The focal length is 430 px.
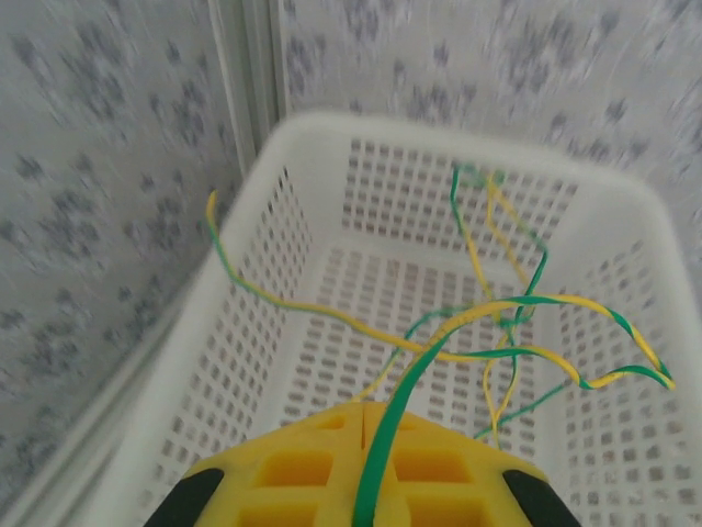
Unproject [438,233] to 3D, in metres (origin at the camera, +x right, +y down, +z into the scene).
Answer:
(0.068, -0.026, 0.358)

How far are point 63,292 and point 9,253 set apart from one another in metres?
0.048

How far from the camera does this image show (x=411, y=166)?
0.325m

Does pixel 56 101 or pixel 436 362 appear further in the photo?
pixel 436 362

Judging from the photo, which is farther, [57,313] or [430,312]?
[430,312]

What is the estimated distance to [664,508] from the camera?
0.673ft

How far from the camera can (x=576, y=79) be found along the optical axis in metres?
0.263

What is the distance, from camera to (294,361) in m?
0.308

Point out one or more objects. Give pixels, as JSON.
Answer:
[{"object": "green cable", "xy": [375, 466]}]

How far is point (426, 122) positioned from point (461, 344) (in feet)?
0.563

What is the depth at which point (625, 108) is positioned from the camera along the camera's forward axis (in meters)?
0.263

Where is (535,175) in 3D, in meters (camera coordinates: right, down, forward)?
(0.125, -0.062, 0.298)

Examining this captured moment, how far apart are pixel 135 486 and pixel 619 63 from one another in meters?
0.326

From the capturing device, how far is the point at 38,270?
0.240m

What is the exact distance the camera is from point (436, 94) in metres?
0.311

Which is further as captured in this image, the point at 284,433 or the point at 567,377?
the point at 567,377

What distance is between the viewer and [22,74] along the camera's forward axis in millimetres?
193

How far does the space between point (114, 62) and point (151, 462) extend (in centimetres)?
20.8
